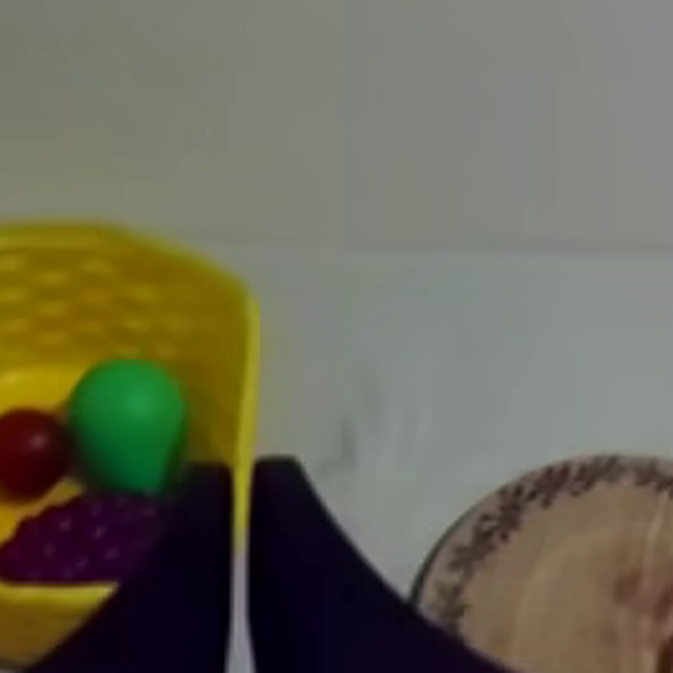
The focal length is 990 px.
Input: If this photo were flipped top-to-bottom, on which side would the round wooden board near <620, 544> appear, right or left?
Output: right
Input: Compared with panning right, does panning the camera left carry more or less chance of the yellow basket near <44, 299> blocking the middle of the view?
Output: more
